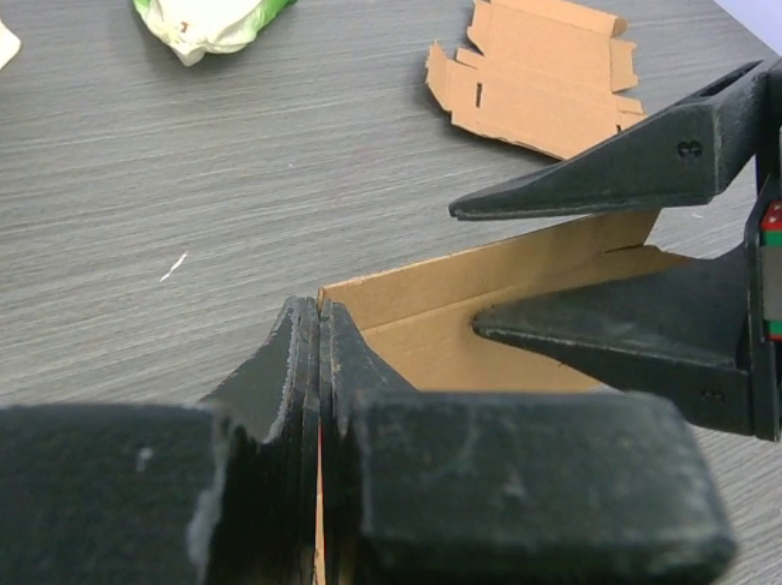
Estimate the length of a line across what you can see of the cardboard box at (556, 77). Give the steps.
Real span ≈ 17.3 cm
Edge pixels: (458, 49), (640, 102)
Span in pixels = sqrt((640 - 458)^2 + (102 - 49)^2) = 190 px
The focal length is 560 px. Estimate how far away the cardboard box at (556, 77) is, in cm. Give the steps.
Distance from the camera = focal length * real span / span in pixels = 560 * 17.3 / 190 = 51.0 cm
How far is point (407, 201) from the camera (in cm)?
38.8
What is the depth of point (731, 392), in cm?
13.9
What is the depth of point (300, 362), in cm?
9.9
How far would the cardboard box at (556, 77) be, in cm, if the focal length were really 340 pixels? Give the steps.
Distance from the camera = focal length * real span / span in pixels = 340 * 17.3 / 190 = 31.0 cm
